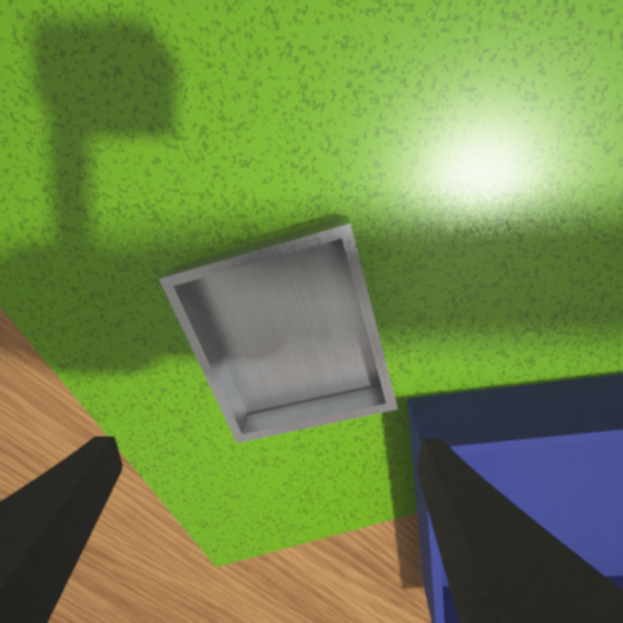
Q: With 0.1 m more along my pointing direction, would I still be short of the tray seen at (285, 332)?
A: No
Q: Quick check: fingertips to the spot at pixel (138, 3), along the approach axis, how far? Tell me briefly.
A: About 0.096 m, forward only.
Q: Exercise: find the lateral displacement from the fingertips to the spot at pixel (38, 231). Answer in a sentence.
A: It comes to 0.113 m left.
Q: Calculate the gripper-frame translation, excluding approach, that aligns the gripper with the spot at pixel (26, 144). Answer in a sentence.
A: Move 0.107 m left and 0.074 m up.
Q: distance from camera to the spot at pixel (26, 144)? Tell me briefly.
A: Approximately 0.159 m.
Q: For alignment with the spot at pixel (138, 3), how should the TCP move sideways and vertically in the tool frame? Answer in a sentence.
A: Go 0.051 m left and 0.120 m up.
